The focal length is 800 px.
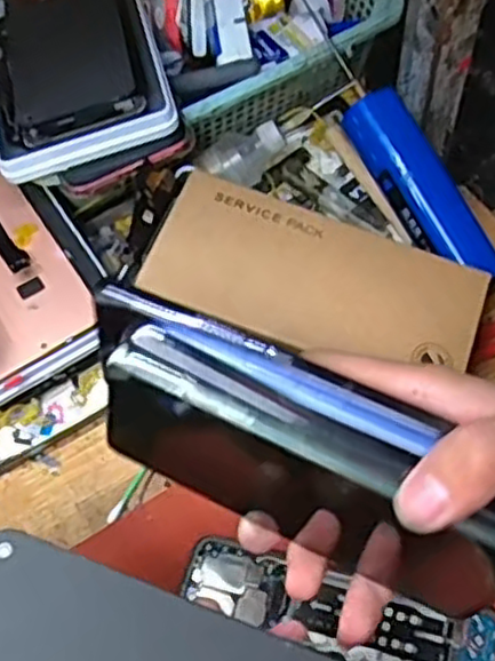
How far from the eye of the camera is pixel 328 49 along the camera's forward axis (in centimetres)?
48.5

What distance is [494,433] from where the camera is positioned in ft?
0.79

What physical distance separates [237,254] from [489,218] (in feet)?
0.63

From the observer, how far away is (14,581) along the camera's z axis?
272 millimetres

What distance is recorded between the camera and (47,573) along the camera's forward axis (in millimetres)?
274

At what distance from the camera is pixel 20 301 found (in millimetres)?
447

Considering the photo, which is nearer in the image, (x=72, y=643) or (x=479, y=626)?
(x=72, y=643)

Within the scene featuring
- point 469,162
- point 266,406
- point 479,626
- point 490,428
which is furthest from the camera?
point 469,162

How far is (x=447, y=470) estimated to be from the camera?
24.3 centimetres

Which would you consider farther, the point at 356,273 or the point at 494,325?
the point at 494,325

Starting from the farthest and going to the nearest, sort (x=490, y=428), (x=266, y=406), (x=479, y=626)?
1. (x=479, y=626)
2. (x=266, y=406)
3. (x=490, y=428)

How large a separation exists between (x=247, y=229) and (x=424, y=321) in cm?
10.4

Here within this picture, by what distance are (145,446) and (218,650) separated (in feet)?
0.29

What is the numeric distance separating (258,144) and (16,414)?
212 millimetres

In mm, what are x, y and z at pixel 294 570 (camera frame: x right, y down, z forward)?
(18, 93, 311)

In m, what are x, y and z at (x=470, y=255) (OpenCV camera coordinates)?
(0.129, -0.043, 0.453)

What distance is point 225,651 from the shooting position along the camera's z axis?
0.893ft

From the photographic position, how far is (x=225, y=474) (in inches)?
12.90

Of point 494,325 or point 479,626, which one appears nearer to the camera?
point 479,626

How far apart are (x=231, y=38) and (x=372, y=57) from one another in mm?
118

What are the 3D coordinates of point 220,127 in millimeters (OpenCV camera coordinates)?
(-17, -128, 503)

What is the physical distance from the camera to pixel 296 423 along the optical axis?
0.26m

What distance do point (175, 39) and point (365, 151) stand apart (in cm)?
14.4
